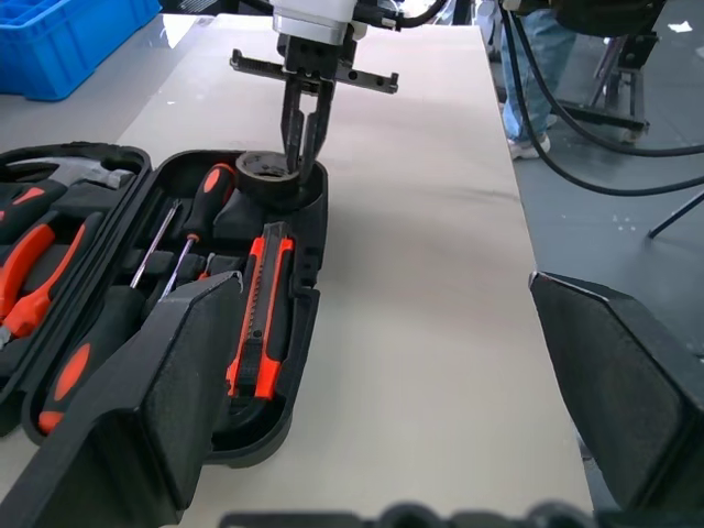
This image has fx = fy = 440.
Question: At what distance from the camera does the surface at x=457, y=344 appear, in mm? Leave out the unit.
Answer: 277

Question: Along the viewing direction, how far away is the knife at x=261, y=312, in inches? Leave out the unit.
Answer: 10

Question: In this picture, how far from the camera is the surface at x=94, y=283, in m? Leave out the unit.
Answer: 0.27

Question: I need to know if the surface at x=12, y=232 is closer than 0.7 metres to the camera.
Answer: Yes.

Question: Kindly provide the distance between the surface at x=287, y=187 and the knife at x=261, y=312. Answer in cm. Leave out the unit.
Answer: 11

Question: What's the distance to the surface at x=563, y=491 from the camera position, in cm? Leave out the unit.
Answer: 22

